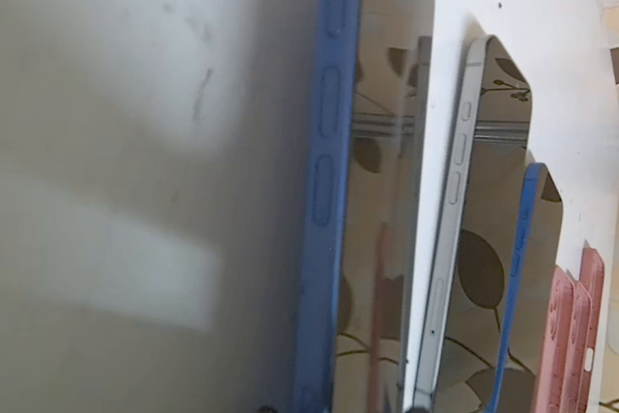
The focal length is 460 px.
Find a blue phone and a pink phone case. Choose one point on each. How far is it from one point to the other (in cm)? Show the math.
Blue phone: pixel (490, 411), depth ≈ 22.5 cm
Pink phone case: pixel (589, 269), depth ≈ 45.9 cm
Gap in the image plane ≈ 17.6 cm
Depth gap = 45.9 - 22.5 = 23.4 cm
Distance = sqrt(gap in the image plane^2 + depth gap^2) = sqrt(17.6^2 + 23.4^2) = 29.3 cm
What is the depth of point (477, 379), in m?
0.202
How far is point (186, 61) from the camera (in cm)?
8.2
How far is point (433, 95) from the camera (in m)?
0.166
